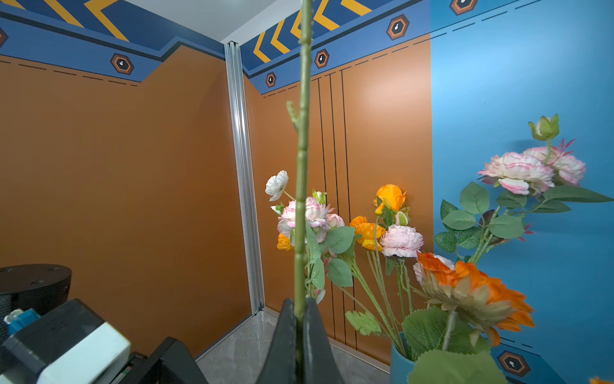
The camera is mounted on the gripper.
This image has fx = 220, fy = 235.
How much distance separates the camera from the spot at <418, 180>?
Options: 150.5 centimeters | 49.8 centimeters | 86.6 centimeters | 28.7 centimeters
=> 49.8 centimeters
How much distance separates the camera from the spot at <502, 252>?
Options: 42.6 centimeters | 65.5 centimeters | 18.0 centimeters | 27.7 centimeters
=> 42.6 centimeters
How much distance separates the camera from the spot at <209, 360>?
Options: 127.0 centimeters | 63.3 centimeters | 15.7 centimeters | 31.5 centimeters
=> 63.3 centimeters
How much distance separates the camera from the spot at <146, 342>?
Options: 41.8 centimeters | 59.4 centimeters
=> 59.4 centimeters
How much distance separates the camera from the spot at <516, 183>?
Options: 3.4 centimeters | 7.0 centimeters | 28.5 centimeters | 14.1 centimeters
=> 28.5 centimeters
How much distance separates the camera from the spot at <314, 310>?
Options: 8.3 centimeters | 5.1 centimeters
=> 8.3 centimeters
